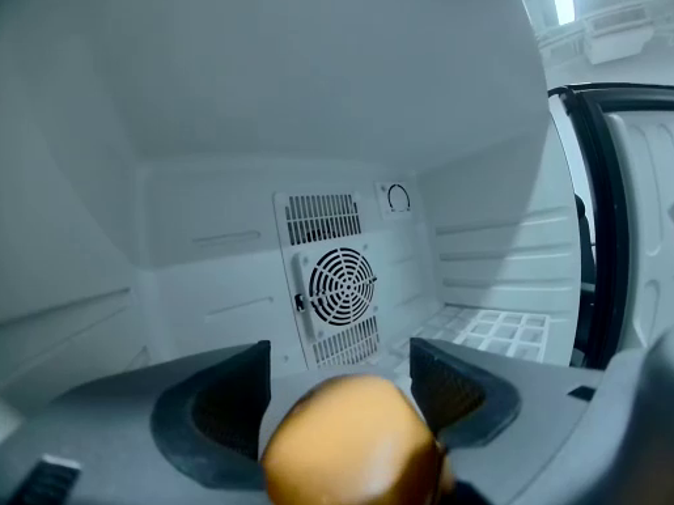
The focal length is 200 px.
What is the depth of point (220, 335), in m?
0.141
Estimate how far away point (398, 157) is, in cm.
22.9
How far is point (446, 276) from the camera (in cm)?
28.9
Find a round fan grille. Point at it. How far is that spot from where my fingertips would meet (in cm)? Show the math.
Where the fingertips would meet: at (356, 335), depth ≈ 11.0 cm
Round fan grille: at (342, 283), depth ≈ 20.2 cm
Forward = object depth - fingertip depth = 20.2 - 11.0 = 9.2 cm
Right of the fingertips ≈ -0.9 cm
Down from the fingertips ≈ -1.3 cm
Total distance = sqrt(forward^2 + right^2 + down^2) = sqrt(9.2^2 + (-0.9)^2 + (-1.3)^2) = 9.3 cm
